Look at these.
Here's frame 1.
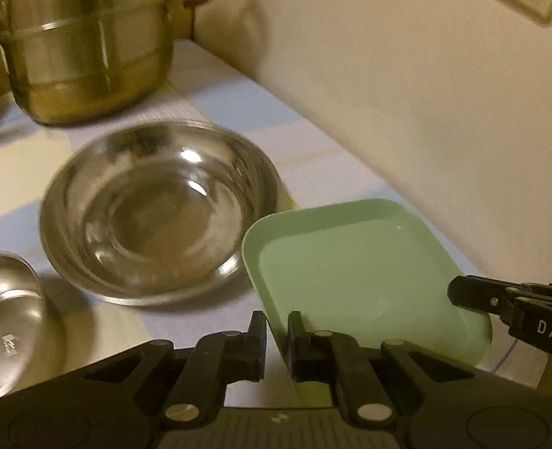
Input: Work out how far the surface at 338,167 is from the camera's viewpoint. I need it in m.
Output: about 0.374 metres
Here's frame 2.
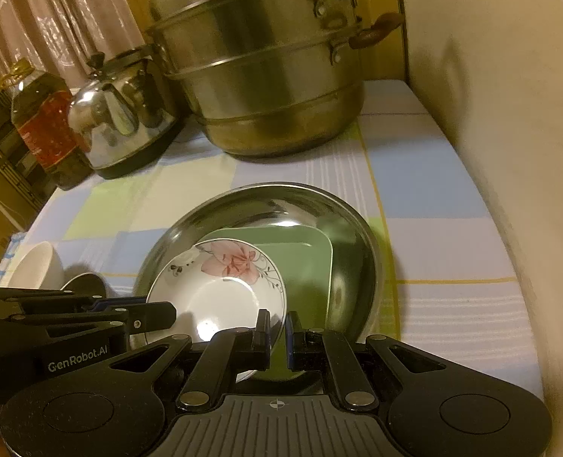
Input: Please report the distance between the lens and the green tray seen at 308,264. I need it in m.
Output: about 0.234 metres
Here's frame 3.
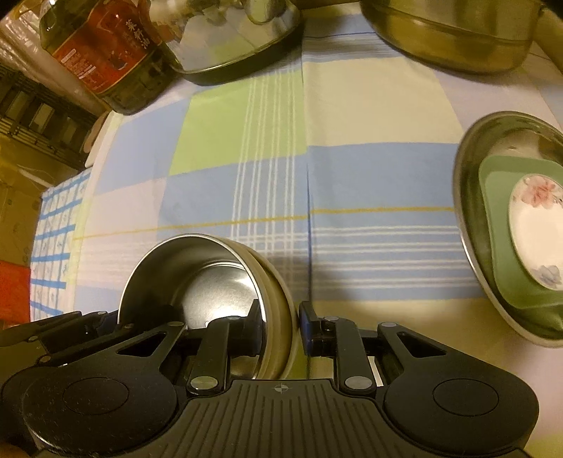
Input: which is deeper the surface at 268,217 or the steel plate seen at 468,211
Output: the surface at 268,217
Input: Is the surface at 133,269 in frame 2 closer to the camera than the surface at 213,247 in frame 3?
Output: no
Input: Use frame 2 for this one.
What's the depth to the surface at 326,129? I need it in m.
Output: about 0.338 metres
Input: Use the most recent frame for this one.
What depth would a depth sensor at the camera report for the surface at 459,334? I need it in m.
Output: about 0.163 metres
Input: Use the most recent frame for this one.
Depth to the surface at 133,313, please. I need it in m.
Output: about 0.146 metres
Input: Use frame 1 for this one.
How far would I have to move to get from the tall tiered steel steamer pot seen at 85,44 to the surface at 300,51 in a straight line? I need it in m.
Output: about 0.279 metres
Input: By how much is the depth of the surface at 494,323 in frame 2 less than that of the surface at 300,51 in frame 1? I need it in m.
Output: 0.243 metres
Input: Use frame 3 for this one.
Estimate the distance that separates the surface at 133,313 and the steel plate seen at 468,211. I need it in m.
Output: about 0.247 metres
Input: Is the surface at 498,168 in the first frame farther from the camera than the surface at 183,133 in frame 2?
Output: no
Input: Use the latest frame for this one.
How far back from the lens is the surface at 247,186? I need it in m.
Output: about 0.264 metres
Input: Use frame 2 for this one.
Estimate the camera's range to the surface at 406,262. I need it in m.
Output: about 0.224 metres
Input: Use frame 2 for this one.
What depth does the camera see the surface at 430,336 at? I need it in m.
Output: about 0.176 metres
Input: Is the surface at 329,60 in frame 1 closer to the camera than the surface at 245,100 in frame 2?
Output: no
